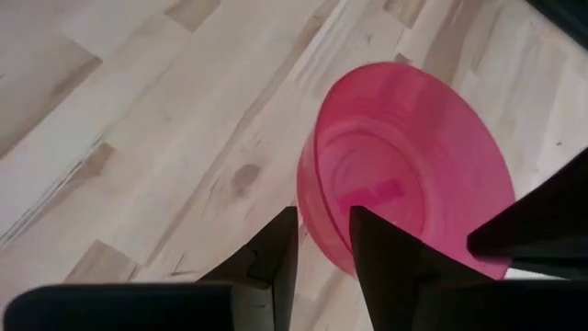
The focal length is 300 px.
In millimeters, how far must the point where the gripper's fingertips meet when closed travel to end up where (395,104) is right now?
93

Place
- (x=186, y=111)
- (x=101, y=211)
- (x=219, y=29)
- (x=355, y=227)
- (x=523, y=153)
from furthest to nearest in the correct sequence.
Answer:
(x=523, y=153), (x=219, y=29), (x=186, y=111), (x=101, y=211), (x=355, y=227)

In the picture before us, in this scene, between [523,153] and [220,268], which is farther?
[523,153]

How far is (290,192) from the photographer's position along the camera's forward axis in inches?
10.82

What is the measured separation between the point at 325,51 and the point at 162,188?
211 mm

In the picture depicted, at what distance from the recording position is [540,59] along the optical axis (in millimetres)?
411

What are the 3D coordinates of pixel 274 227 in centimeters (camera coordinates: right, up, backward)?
(-0.7, -1.7, -8.6)

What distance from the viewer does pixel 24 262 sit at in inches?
8.31

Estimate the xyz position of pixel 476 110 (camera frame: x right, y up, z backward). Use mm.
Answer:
(214, 71, -360)

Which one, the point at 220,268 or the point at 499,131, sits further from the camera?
the point at 499,131

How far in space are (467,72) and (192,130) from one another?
33.0cm

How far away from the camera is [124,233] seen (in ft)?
0.76

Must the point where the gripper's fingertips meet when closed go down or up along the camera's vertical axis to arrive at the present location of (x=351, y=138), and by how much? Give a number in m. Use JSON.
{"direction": "up", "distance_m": 0.036}

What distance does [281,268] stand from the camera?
66 mm

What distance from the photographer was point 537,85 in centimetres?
39.9

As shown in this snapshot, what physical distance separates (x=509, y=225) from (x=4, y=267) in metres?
0.32

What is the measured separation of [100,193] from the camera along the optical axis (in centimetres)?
23.3

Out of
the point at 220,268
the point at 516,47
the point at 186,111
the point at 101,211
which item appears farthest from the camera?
the point at 516,47

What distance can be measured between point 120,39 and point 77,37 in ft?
0.11

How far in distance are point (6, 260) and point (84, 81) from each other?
0.14 meters

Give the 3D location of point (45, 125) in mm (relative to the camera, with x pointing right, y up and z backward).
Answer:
(-197, 34, -232)

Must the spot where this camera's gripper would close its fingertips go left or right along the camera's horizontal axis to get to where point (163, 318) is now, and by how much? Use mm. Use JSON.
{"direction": "left", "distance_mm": 27}

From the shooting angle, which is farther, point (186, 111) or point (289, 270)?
point (186, 111)

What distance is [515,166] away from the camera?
35.8 cm

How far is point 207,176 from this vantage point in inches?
10.14

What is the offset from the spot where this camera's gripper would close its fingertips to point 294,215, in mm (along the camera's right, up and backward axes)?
(-12, 4, 12)

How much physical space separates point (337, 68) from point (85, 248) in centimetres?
27.7
